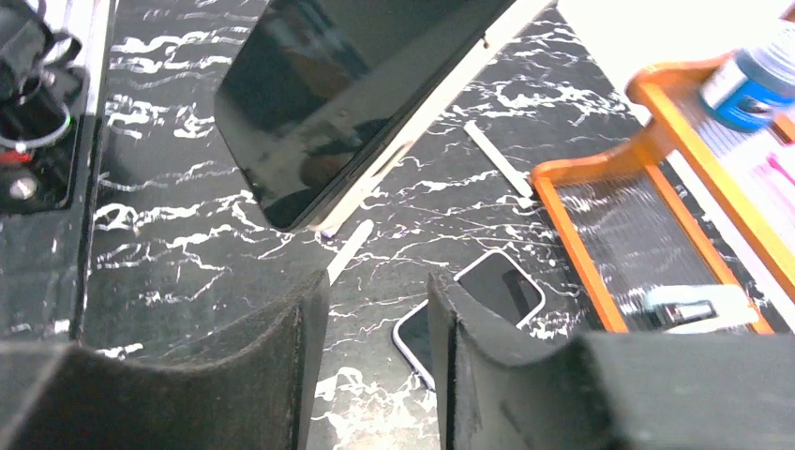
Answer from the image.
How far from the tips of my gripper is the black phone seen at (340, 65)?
73 mm

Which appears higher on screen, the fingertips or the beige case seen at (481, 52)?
The beige case seen at (481, 52)

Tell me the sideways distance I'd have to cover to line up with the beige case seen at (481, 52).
30 mm to the right

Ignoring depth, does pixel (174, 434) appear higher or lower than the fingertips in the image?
Lower

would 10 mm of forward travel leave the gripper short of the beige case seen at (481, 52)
Yes

